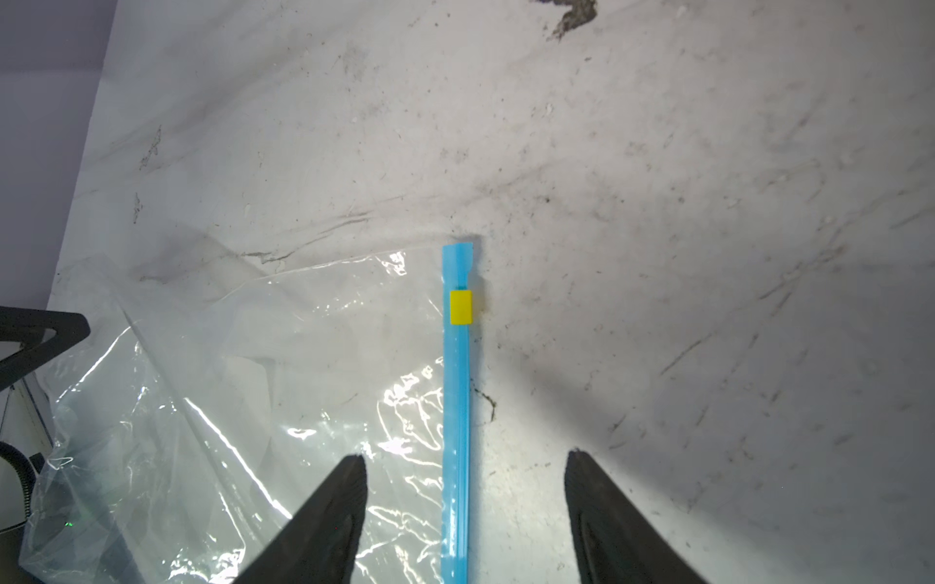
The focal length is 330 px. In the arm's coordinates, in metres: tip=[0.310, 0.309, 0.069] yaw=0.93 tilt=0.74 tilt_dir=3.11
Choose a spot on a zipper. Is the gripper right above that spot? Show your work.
Zipper: at (456, 404)
Where the gripper would land: (513, 424)
Error right in the picture ≈ -0.023 m
Error up in the picture ≈ 0.006 m
Picture right, in the arm's axes = (cos(yaw), sin(yaw)) = (cos(0.93), sin(0.93)) = (0.598, 0.802)
Picture up, in the arm's axes = (-sin(yaw), cos(yaw)) = (-0.802, 0.598)
Move = error right · picture right + error up · picture up = -0.023 · (0.598, 0.802) + 0.006 · (-0.802, 0.598) = (-0.019, -0.015) m
New position = tip + move = (0.310, 0.309) + (-0.019, -0.015) = (0.291, 0.294) m
Distance to move = √((-0.019)² + (-0.015)²) = 0.024 m
Lined up (within 0.02 m)? 0.024 ≥ 0.02, so no
